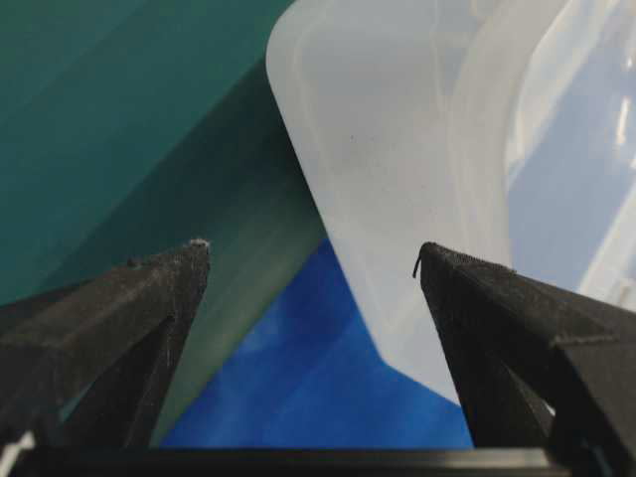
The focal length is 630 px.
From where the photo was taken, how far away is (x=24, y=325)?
0.324 ft

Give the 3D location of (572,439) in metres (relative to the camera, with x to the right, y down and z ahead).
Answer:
(0.037, 0.028, 0.087)

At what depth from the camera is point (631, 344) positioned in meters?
0.092

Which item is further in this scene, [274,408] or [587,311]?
[274,408]

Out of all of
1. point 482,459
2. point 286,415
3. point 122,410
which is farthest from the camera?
point 286,415

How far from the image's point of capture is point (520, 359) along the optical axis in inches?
4.06

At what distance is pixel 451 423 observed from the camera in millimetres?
309

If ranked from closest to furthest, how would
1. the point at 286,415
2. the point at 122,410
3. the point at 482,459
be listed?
the point at 482,459, the point at 122,410, the point at 286,415

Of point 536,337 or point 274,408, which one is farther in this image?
point 274,408

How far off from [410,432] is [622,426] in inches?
9.31

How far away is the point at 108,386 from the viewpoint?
131 mm

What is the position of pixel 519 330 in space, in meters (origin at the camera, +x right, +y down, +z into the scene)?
(0.035, 0.016, 0.103)

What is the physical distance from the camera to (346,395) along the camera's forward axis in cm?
32.8

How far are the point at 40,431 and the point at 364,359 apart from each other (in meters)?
0.260

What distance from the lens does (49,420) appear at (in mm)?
90

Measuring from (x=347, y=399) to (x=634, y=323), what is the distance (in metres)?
0.239

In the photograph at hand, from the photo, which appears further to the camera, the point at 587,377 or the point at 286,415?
the point at 286,415

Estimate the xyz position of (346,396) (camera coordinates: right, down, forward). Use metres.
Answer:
(0.021, 0.084, 0.328)

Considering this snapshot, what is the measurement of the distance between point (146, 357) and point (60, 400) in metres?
0.045

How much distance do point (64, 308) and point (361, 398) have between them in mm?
239

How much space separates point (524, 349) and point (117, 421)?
0.078 m

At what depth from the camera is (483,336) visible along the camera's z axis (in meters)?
0.121

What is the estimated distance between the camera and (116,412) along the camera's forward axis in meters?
0.126
